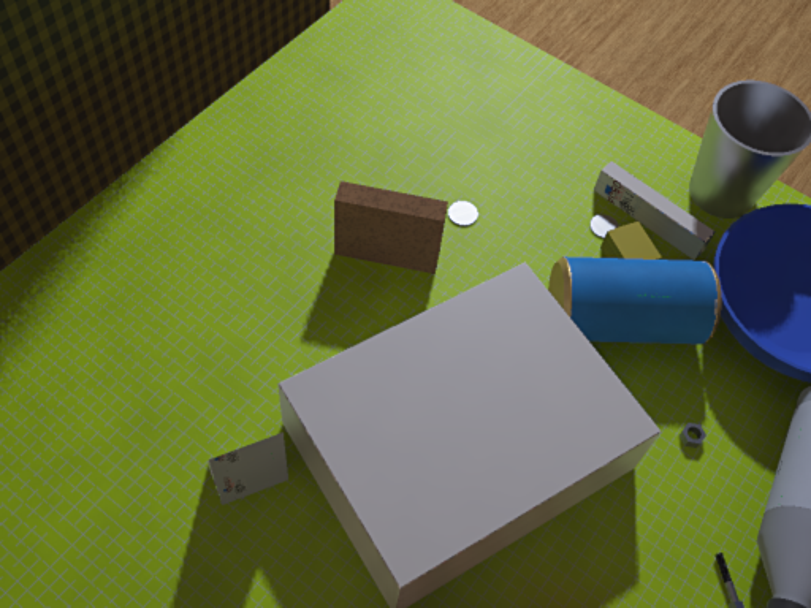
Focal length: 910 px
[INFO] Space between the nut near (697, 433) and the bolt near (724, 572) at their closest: 8cm
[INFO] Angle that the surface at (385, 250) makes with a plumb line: 0°
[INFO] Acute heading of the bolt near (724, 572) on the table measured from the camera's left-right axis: 81°
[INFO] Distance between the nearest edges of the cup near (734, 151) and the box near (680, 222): 3cm
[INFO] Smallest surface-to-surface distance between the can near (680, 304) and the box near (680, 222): 4cm
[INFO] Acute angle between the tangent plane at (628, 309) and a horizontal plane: 45°
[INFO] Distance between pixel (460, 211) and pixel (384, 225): 10cm
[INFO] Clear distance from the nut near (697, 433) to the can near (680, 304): 6cm
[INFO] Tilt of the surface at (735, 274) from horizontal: 39°
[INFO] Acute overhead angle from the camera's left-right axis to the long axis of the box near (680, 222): 43°
